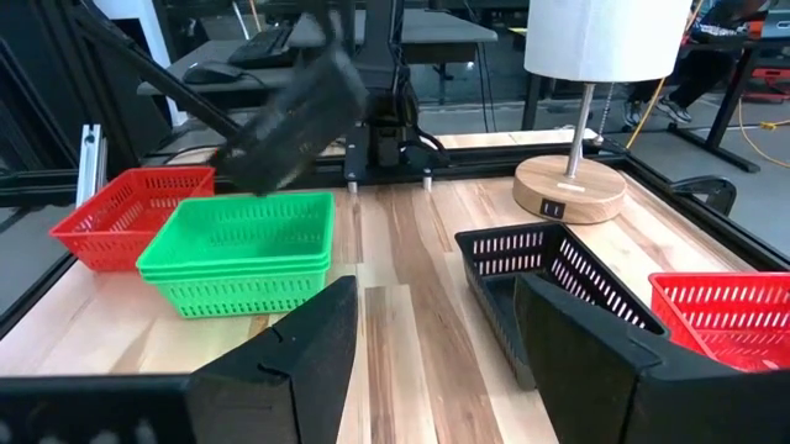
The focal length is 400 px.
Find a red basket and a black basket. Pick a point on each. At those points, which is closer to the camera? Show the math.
Red basket: pixel (141, 191), depth ≈ 50.1 cm
Black basket: pixel (506, 252), depth ≈ 39.5 cm
Depths: 39.5 < 50.1
Closer: black basket
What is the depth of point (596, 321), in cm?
7.5
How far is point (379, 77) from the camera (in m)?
0.480
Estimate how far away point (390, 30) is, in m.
0.467
